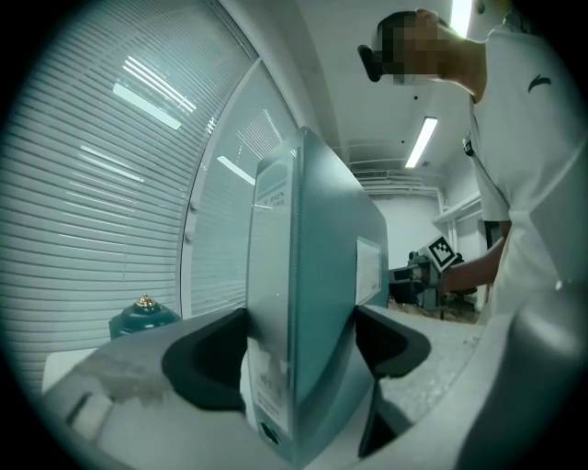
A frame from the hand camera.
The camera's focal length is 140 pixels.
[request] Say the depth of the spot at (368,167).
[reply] 2.78 meters.
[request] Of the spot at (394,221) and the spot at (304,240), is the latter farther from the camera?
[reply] No.
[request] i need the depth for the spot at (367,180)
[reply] 2.73 meters.
